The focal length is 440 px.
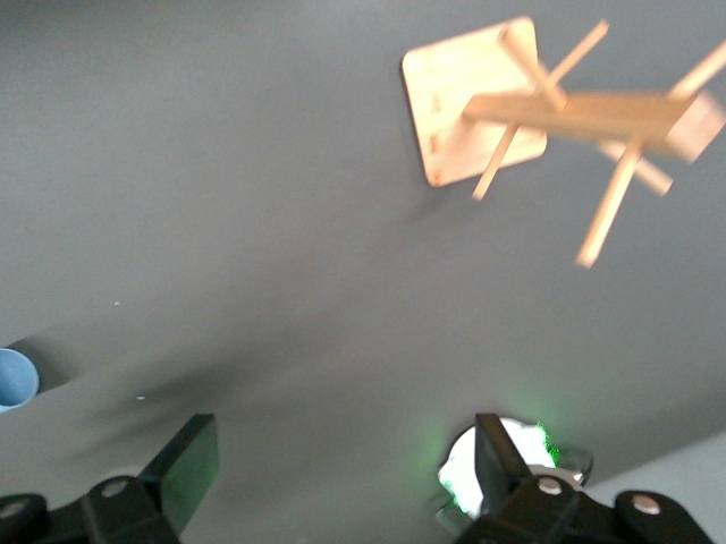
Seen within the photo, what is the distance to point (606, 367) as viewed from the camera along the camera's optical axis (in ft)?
2.37

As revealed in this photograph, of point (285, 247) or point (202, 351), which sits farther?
point (202, 351)

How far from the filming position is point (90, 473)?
671mm

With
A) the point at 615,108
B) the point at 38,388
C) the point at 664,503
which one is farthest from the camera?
the point at 38,388

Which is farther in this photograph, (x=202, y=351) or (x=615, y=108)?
(x=202, y=351)

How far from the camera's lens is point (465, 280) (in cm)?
63.4

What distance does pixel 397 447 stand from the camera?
728 mm

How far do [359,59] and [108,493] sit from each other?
1.680 ft

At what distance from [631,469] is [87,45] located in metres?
1.07

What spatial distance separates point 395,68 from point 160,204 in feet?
1.09

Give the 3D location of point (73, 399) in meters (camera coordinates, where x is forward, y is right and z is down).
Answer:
(0.623, -0.420, 0.181)

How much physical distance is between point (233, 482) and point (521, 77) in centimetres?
73.2

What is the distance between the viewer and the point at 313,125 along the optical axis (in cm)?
53.2

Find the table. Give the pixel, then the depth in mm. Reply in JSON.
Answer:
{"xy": [340, 459], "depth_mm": 722}

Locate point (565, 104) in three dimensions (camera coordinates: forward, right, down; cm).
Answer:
(33.6, 15.4, -13.0)

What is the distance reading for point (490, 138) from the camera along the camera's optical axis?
0.56 m

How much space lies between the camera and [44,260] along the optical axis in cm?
54.9

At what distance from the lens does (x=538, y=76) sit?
1.014 ft
